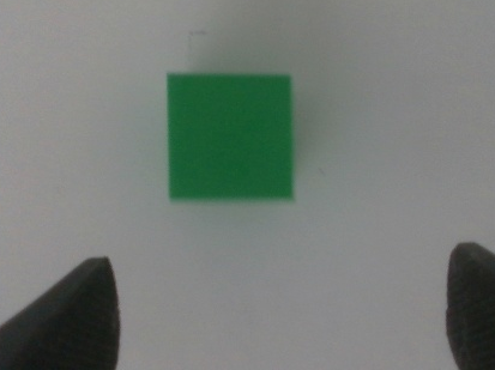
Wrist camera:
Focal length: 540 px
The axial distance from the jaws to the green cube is 0.102 m.
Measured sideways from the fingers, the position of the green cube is 0.020 m left.
